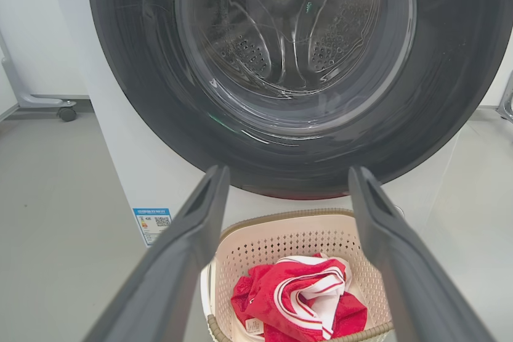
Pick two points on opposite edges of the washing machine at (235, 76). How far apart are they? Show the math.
True size ≈ 53.1 cm
Edge pixels: (84, 76), (493, 76)
Apparent size = 493 - 84 = 409 px
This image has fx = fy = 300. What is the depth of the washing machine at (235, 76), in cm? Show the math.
Depth = focal length * true size / apparent size = 300 * 53.1 / 409 = 38.9 cm
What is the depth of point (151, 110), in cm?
41.6
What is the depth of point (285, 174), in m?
0.463
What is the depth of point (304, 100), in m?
0.462
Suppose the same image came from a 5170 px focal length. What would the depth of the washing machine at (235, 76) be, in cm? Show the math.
Depth = focal length * true size / apparent size = 5170 * 53.1 / 409 = 671.2 cm
